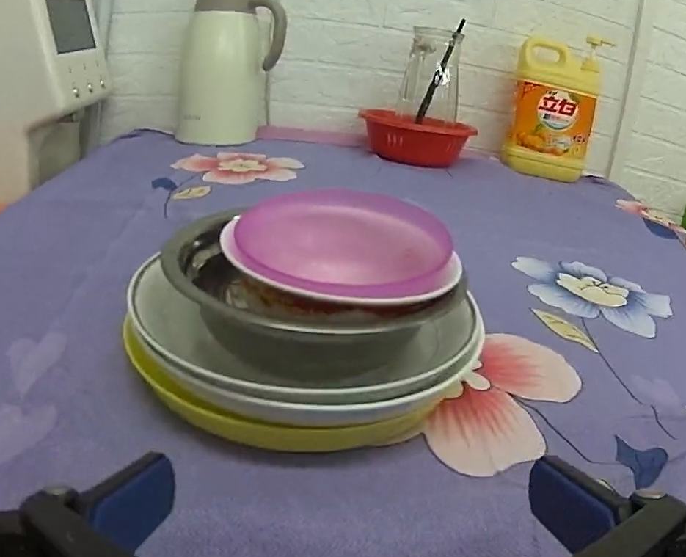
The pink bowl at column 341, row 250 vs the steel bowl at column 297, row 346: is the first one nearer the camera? no
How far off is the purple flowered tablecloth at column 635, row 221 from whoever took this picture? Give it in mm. Roughly 662mm.
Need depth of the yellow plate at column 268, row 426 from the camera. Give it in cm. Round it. It's roughly 20cm from the lens.
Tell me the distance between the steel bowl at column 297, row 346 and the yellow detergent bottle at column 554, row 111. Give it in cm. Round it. Best guess: 75cm.
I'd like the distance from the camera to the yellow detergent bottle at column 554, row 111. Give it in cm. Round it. It's about 80cm away.
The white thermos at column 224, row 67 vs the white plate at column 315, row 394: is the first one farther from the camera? yes
